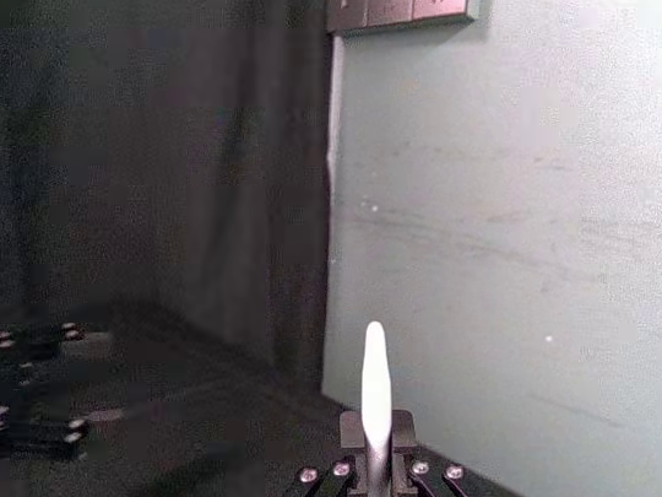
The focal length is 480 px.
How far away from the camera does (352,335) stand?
0.90 meters

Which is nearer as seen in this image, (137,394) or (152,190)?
(137,394)

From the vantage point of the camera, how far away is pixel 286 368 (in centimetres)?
91.2

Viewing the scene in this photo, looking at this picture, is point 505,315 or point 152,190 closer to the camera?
point 505,315

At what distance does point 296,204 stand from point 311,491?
29.51 inches

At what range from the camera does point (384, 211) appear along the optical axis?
824mm

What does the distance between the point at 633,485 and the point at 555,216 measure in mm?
363

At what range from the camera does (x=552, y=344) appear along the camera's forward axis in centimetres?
66.1

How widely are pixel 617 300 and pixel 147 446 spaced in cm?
56.5

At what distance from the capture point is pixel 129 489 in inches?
15.23

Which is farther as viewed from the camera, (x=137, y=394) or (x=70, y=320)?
(x=70, y=320)

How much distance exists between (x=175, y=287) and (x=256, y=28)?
1.490ft

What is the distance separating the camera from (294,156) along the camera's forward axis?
0.84 meters

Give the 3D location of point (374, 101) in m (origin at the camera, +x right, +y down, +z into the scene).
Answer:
(0.074, -0.248, 0.809)

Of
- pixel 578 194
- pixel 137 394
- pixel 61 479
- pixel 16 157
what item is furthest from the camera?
pixel 16 157

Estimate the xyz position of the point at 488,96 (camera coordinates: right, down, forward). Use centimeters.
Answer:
(22.5, -21.7, 67.9)

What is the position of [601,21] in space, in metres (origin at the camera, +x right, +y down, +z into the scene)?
(0.330, -0.277, 0.574)

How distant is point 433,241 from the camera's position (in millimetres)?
768

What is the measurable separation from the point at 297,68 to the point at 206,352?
1.595 ft

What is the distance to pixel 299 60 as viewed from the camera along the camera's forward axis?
0.81 meters

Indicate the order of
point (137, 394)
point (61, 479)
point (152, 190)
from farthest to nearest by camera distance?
point (152, 190), point (137, 394), point (61, 479)

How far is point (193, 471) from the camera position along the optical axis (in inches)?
16.27

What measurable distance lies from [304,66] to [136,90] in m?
0.27
